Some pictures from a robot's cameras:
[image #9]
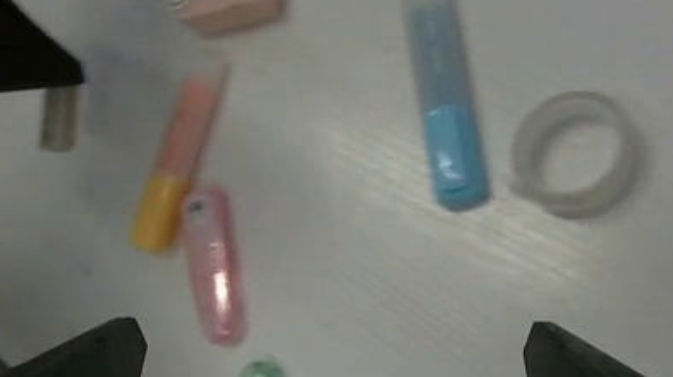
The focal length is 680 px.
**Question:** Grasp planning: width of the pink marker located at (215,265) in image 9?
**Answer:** Approx. 29mm.

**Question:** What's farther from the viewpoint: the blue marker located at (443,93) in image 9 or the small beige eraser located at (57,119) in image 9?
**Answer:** The small beige eraser.

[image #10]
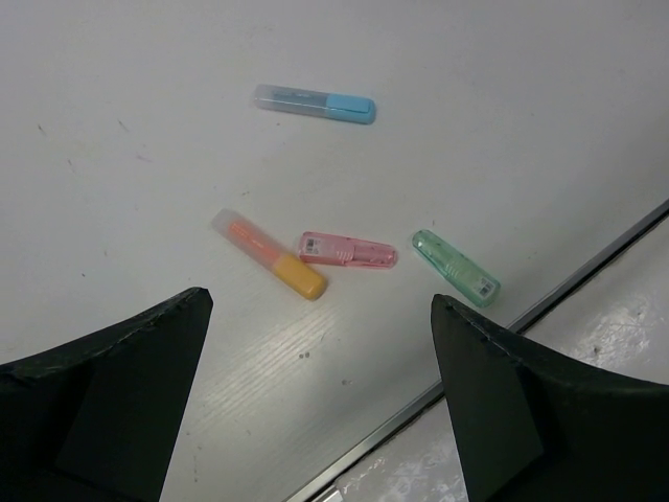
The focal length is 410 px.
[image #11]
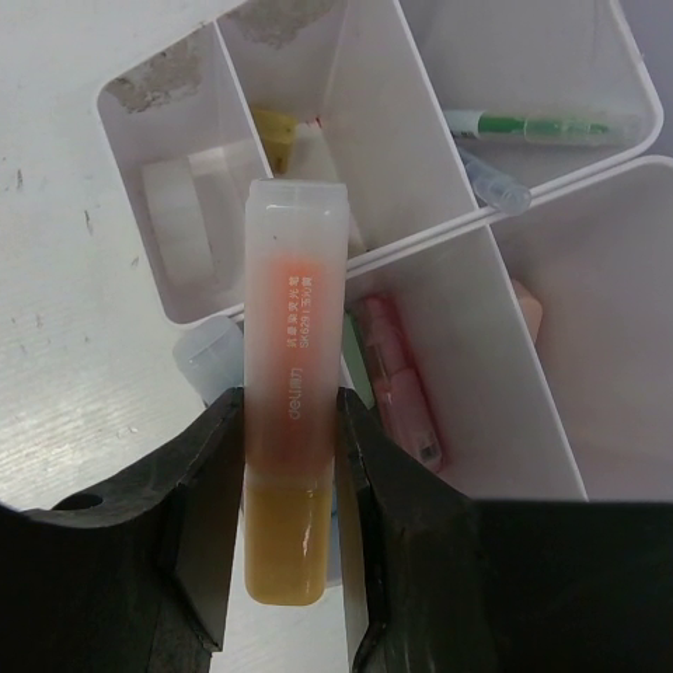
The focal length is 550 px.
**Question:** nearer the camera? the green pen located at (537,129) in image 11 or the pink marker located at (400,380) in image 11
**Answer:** The green pen.

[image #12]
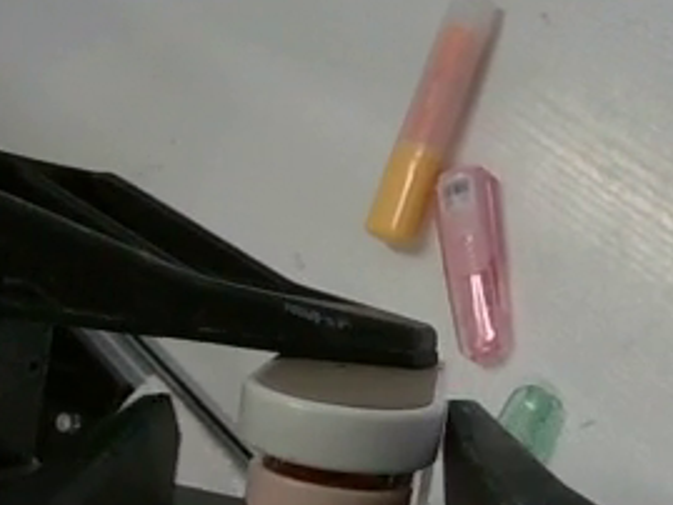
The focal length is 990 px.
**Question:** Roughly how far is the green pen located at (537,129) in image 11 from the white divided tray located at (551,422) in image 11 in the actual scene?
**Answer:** Approx. 90mm.

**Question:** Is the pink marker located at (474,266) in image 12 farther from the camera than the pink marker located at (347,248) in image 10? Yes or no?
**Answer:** Yes.

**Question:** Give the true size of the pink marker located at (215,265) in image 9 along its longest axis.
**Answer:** Approx. 86mm.

